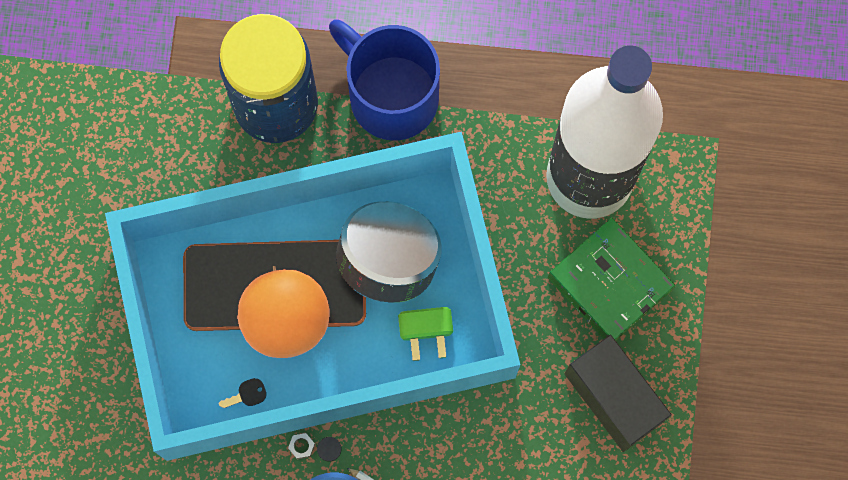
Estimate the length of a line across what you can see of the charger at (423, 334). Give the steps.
Physical span: about 4.4 cm
Endpoints: (400, 337), (452, 331)
Span in pixels = sqrt((452 - 400)^2 + (337 - 331)^2) = 52 px
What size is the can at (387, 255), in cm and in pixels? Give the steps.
Physical span: about 8.7 cm
Endpoints: (375, 300), (402, 204)
Span in pixels = sqrt((402 - 375)^2 + (300 - 204)^2) = 100 px
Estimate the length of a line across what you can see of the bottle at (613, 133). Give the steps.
Physical span: about 7.3 cm
Endpoints: (561, 116), (652, 146)
Span in pixels = sqrt((652 - 561)^2 + (146 - 116)^2) = 96 px
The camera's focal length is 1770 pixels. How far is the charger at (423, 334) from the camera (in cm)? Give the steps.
Distance from the camera = focal length * physical span / span in pixels = 1770 * 4.4 / 52 = 149.8 cm
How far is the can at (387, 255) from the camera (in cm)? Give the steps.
Distance from the camera = focal length * physical span / span in pixels = 1770 * 8.7 / 100 = 154.0 cm
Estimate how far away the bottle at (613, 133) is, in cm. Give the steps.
Distance from the camera = focal length * physical span / span in pixels = 1770 * 7.3 / 96 = 134.6 cm
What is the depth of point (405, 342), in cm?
149.7
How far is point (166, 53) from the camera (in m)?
2.216
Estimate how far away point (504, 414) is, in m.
1.487
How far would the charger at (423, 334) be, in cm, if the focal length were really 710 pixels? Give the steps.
Distance from the camera = focal length * physical span / span in pixels = 710 * 4.4 / 52 = 60.1 cm
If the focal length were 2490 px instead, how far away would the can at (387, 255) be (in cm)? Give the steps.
Distance from the camera = focal length * physical span / span in pixels = 2490 * 8.7 / 100 = 216.6 cm
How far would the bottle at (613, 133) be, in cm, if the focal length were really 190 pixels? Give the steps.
Distance from the camera = focal length * physical span / span in pixels = 190 * 7.3 / 96 = 14.4 cm
